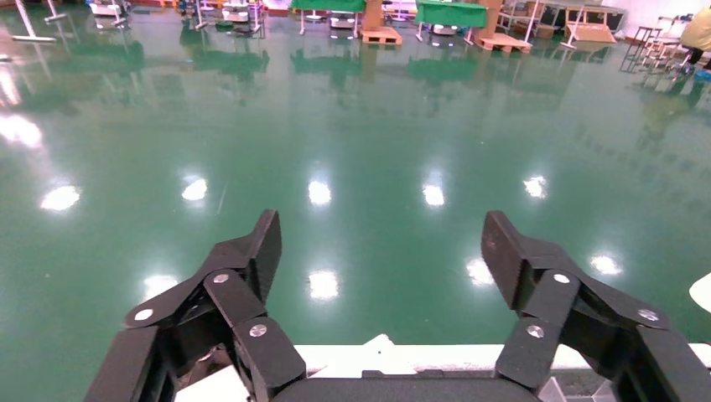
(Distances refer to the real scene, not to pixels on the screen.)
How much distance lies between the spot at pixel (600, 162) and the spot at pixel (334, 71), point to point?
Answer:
2.73 m.
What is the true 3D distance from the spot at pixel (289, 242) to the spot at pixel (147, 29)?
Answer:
4.71 m.
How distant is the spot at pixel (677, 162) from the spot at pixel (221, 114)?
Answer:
3.73 m.
